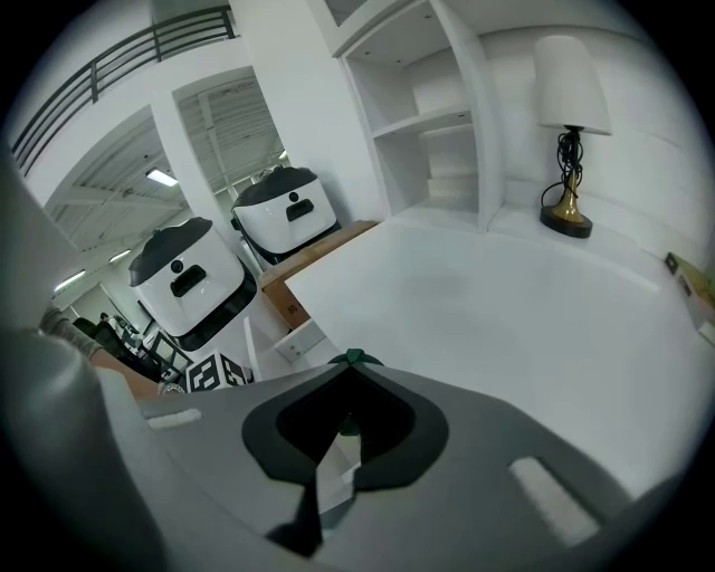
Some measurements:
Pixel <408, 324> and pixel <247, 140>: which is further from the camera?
Pixel <247, 140>

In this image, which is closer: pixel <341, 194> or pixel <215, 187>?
Pixel <341, 194>

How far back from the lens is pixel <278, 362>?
About 13.6 inches

